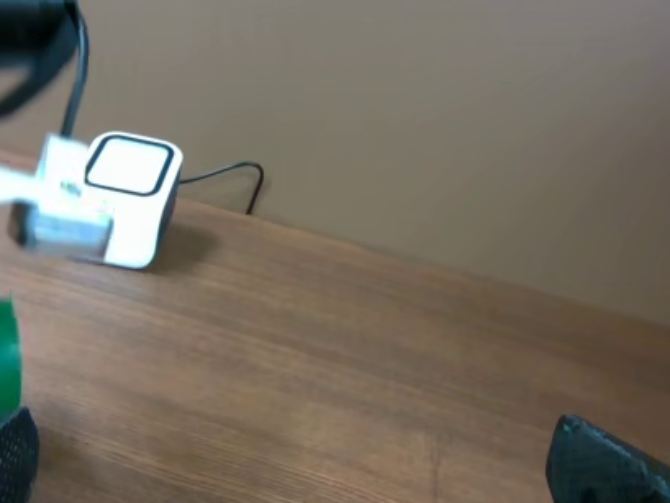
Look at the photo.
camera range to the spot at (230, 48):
55.1 centimetres
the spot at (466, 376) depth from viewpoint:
44.8 centimetres
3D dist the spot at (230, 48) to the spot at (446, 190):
27.8 centimetres
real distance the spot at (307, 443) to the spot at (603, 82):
44.0 centimetres
